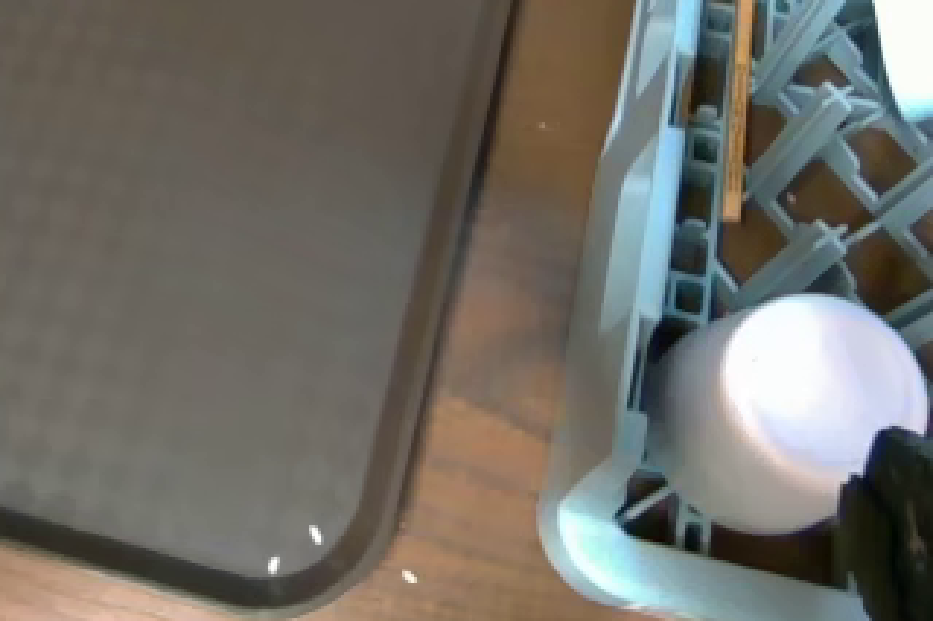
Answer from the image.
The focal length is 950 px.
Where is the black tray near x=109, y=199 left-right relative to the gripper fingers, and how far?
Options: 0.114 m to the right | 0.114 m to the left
0.114 m to the left
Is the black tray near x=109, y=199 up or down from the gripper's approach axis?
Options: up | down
down
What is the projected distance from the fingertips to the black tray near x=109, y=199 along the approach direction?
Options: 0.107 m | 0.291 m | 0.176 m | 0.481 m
0.291 m
